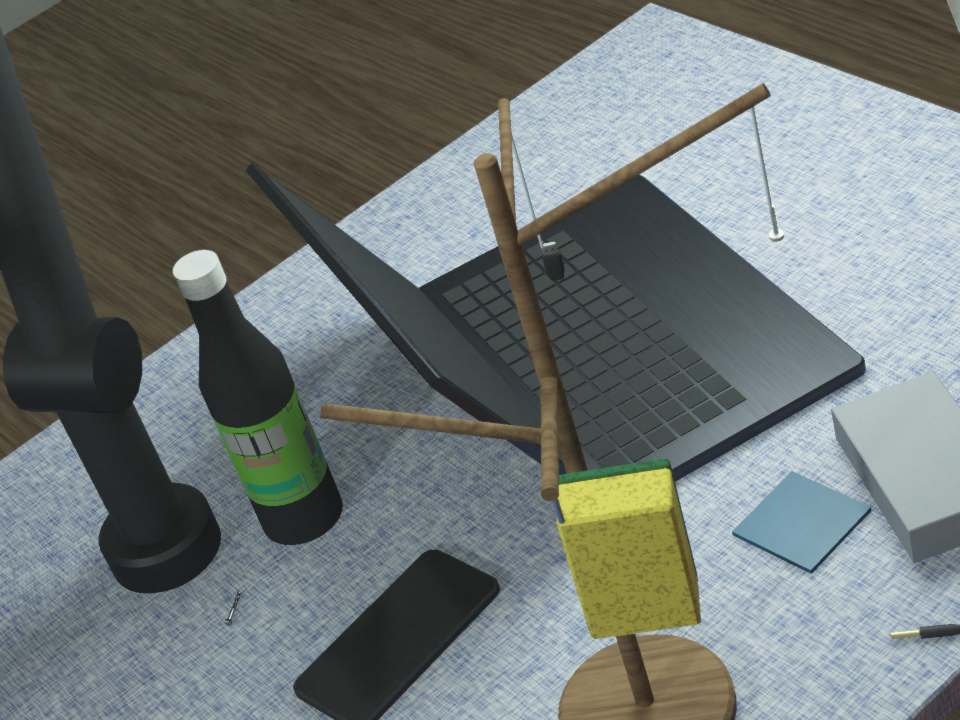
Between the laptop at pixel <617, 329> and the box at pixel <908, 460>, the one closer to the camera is the box.
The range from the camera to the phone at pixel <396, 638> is 1.27 meters.
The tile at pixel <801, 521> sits 1.27 meters from the camera.
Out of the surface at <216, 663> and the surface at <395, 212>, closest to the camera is the surface at <216, 663>.
